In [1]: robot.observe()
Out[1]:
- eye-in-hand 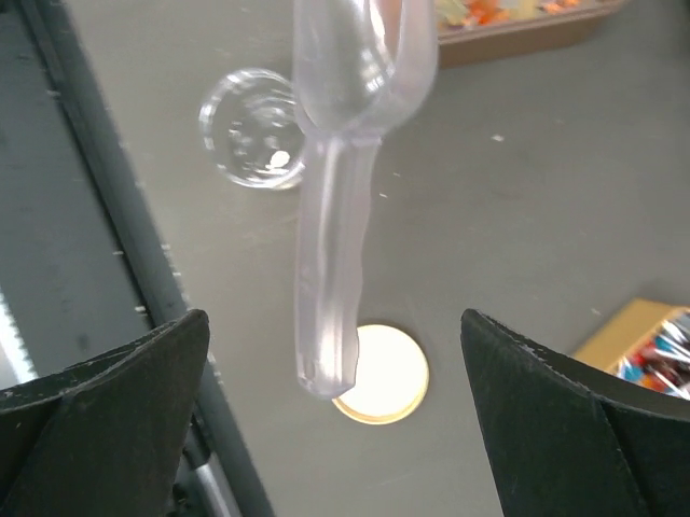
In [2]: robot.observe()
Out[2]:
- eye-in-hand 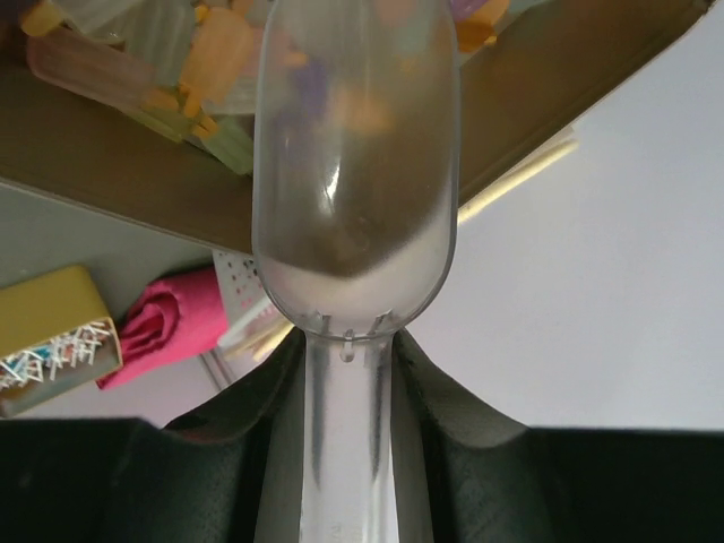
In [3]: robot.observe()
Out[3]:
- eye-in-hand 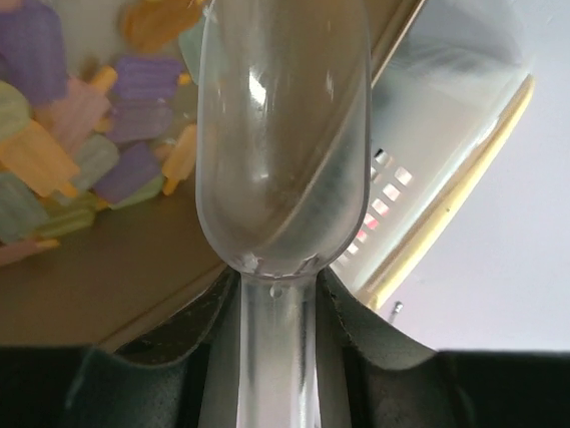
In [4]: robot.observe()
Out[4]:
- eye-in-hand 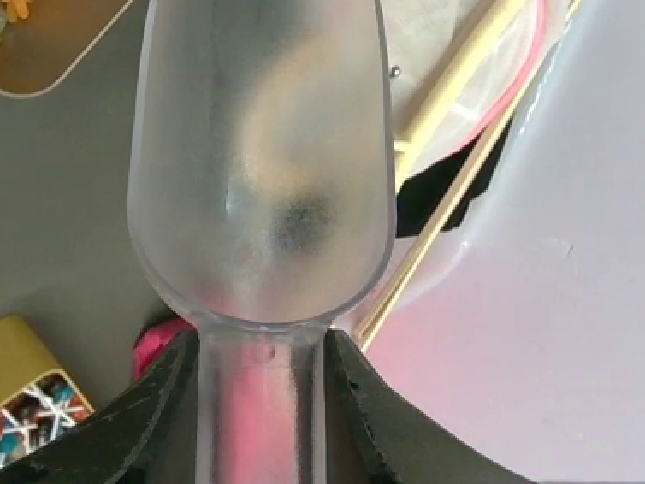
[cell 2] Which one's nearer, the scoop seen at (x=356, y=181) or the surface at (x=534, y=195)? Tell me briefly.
The scoop seen at (x=356, y=181) is nearer the lens.
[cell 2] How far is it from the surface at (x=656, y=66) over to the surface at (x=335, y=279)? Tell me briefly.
I get 17 inches.
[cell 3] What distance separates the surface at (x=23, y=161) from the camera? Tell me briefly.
4 inches.
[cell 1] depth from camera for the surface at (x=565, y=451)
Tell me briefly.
It's about 3 inches away.
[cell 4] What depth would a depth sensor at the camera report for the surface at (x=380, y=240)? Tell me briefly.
Close to 5 inches.
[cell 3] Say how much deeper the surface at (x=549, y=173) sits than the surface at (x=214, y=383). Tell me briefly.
Around 11 inches deeper.
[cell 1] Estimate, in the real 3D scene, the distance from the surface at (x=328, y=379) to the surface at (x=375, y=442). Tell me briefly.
About 9 inches apart.
